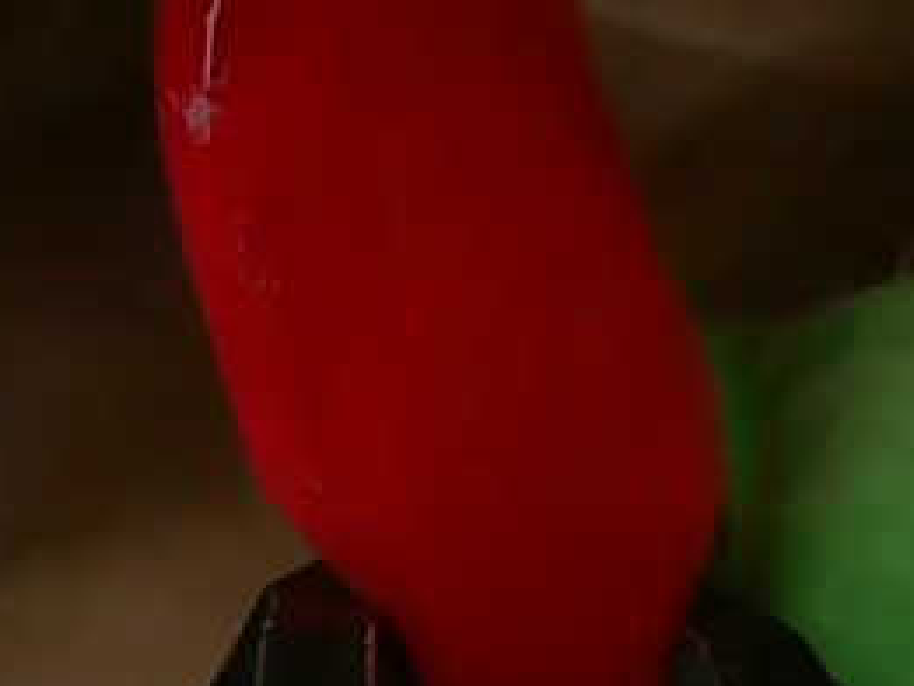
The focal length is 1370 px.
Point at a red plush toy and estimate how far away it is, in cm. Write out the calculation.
Location: (457, 341)
Edge pixels: (297, 520), (715, 415)
Span in the image = sqrt((715 - 297)^2 + (520 - 415)^2) = 431 px
Actual span ≈ 2.6 cm
Distance from the camera = focal length * actual span / span in the image = 1370 * 2.6 / 431 = 8.3 cm
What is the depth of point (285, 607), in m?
0.08
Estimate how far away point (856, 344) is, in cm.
10.7
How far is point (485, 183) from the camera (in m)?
0.08
